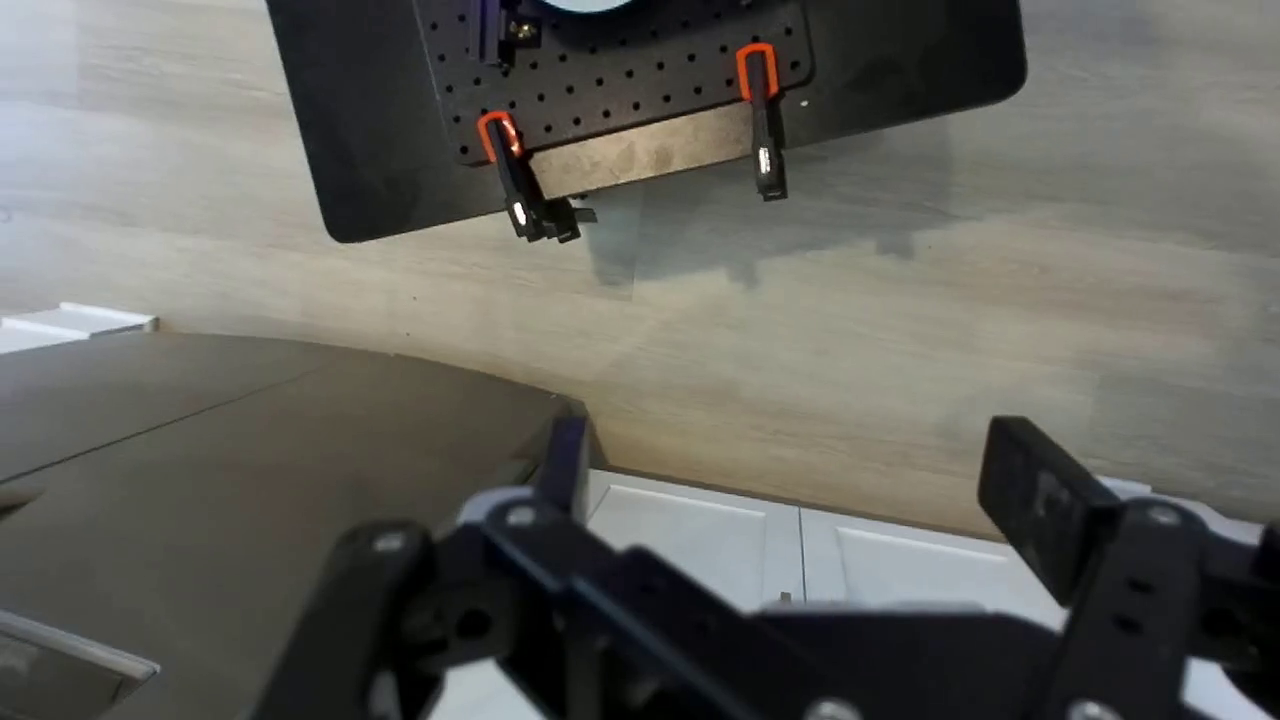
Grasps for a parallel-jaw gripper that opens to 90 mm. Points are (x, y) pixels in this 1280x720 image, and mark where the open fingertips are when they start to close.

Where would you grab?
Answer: [[498, 181], [541, 167]]

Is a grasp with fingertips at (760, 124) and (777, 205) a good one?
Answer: No

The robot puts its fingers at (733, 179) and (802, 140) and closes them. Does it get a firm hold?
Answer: Yes

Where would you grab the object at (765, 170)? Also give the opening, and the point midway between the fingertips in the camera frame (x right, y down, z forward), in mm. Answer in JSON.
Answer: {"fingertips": [[738, 128], [788, 118]], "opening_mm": 39, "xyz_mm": [90, -183, 563]}

